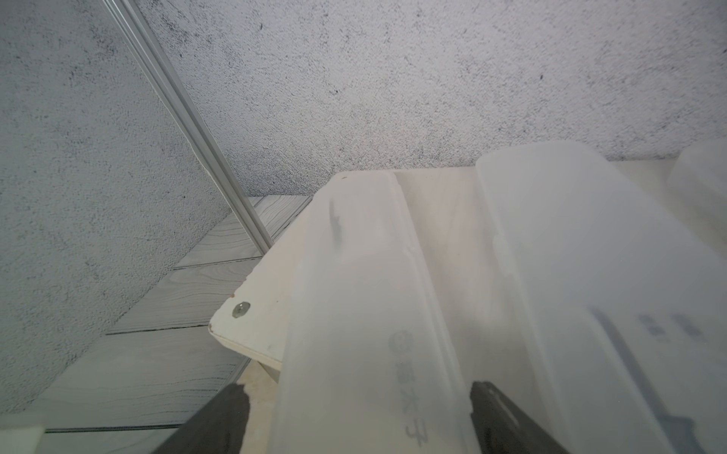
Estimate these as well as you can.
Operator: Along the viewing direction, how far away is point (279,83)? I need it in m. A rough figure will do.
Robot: ~0.39 metres
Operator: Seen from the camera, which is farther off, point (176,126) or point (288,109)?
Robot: Point (176,126)
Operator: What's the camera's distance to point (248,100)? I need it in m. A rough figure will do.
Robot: ~0.42 metres
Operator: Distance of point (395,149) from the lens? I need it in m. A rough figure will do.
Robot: ~0.39 metres
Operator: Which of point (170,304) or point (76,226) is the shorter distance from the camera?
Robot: Point (76,226)
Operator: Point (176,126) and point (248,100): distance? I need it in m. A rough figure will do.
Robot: ~0.17 metres
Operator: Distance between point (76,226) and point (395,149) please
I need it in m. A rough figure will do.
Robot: ~0.49 metres
